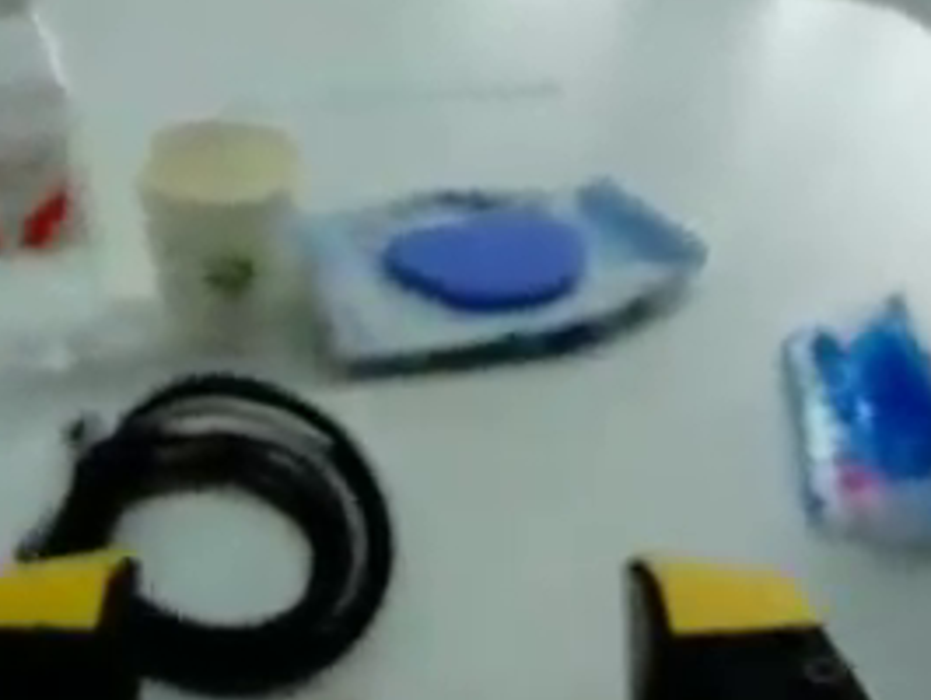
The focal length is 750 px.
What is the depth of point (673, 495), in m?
0.267
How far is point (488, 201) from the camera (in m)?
0.428
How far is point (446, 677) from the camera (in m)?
0.201
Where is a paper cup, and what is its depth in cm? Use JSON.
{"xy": [218, 180], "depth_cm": 28.0}
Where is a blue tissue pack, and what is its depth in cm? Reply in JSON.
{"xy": [887, 467], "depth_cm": 25.5}
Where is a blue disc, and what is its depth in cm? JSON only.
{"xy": [512, 257], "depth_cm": 37.3}
